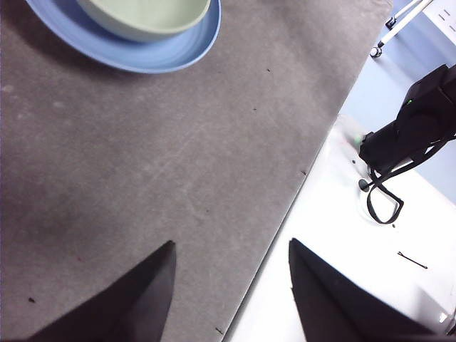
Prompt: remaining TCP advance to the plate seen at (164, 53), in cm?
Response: About 31.6 centimetres.

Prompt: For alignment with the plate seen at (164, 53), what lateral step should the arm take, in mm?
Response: Roughly 84 millimetres left.

